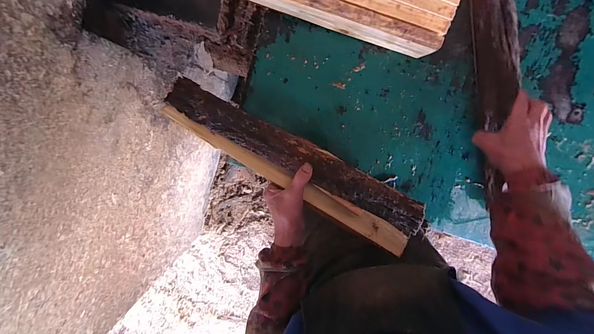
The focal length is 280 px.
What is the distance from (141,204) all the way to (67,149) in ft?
0.982

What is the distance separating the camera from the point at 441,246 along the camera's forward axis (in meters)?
1.415

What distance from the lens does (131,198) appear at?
2.145 feet

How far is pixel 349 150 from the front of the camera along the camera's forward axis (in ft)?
1.727

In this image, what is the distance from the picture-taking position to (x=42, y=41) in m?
0.350

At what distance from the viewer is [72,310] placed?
54.3cm

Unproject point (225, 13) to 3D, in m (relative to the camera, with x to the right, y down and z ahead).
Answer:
(-0.125, -0.271, 0.485)

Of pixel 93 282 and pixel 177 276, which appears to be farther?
pixel 177 276

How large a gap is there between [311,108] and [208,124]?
0.188 m

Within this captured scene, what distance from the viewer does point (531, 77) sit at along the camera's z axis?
19.72 inches

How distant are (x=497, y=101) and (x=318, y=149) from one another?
0.332 metres

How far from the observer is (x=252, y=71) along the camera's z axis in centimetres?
51.4

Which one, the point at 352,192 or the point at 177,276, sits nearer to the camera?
the point at 352,192

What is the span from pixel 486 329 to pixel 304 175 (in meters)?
0.303

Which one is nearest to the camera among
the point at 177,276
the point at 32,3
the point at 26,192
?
the point at 32,3

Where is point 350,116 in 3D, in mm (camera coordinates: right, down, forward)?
(101, -95, 518)

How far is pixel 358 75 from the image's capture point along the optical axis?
1.659ft

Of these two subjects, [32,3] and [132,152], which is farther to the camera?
[132,152]

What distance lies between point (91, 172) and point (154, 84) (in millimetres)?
232

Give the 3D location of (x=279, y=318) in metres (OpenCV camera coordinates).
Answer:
(-0.026, 0.232, 0.422)

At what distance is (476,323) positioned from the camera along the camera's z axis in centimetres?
27.2

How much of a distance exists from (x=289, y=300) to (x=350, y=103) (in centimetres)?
35.9

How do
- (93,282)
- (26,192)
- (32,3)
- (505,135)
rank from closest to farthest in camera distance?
(32,3) < (26,192) < (505,135) < (93,282)
